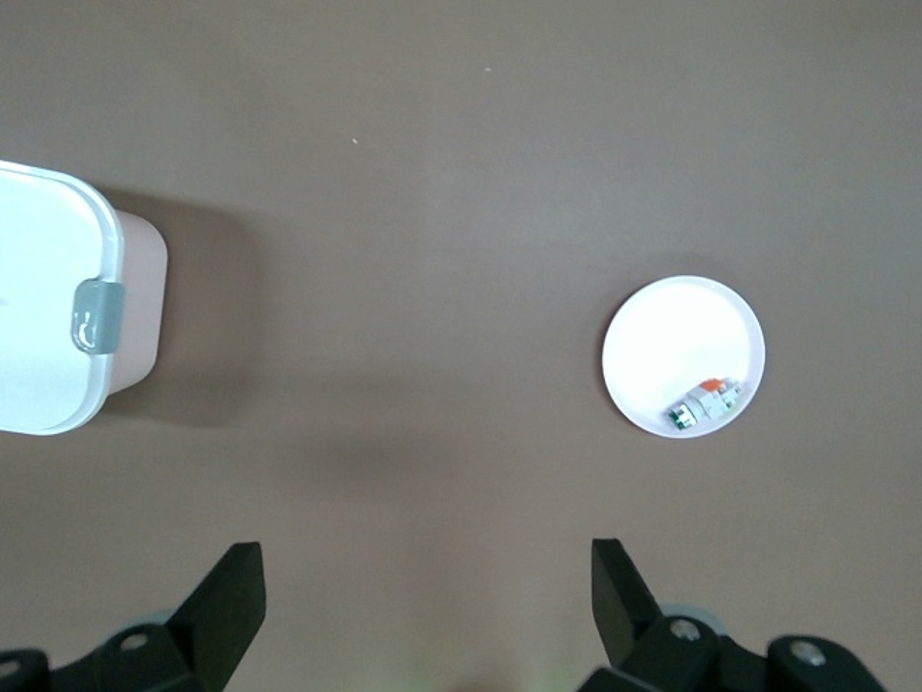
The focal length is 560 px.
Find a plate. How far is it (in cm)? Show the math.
Pixel: (686, 330)
Edge pixels: (602, 356), (764, 356)
Size in the image = 764 - 602 = 162 px
Real size ≈ 18.6 cm
Depth = focal length * real size / size in the image = 560 * 18.6 / 162 = 64.3 cm
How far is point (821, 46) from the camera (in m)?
0.606
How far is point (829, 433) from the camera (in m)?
0.653
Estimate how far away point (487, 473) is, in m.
0.663
